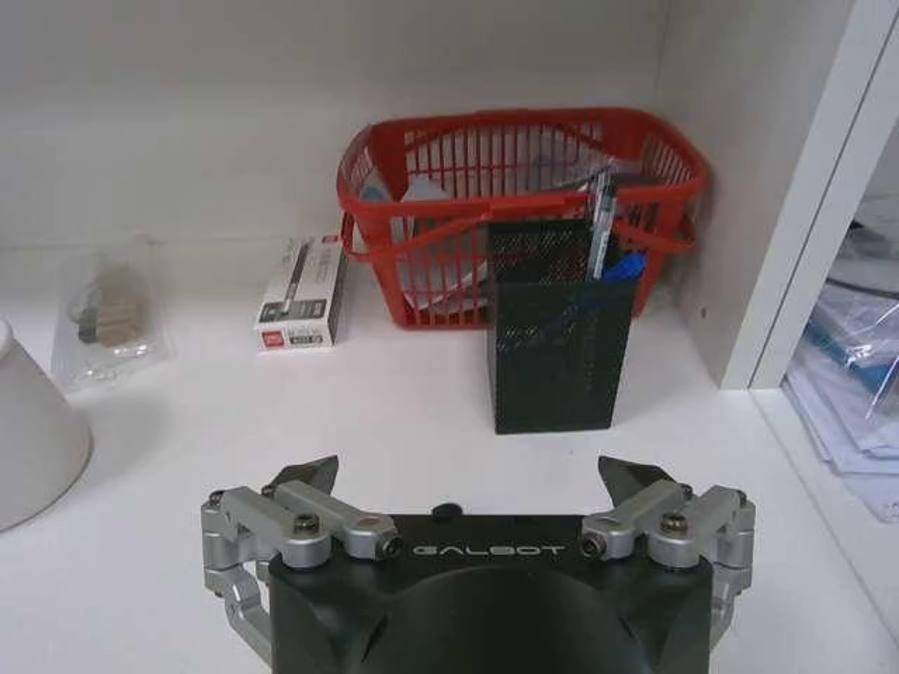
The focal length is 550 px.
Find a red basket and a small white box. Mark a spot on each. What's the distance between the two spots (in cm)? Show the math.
Red basket: at (500, 164), depth ≈ 49.9 cm
Small white box: at (301, 302), depth ≈ 43.3 cm
Gap in the image plane ≈ 20.9 cm
Depth gap = 49.9 − 43.3 = 6.6 cm
Total distance = √(gap in the image plane² + depth gap²) = √(20.9² + 6.6²) = 21.9 cm
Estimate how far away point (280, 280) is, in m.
0.460
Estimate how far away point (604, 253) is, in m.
0.316
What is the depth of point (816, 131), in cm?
25.7
